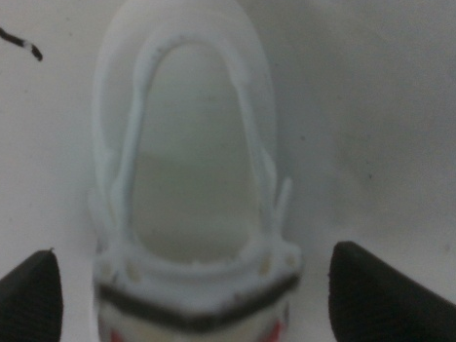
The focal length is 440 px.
Q: What lateral offset separates the shoe near <190, 176> from the gripper's fingertips?
A: Left: 0.2 cm.
Q: Question for the scene: gripper goes 1 cm ahead in its facing direction — is the shoe near <190, 176> still beyond it? Yes or no?
A: Yes.
Q: How big a vertical shift, in the gripper frame, aims the gripper at the shoe near <190, 176>?
A: Up: 2.0 cm.
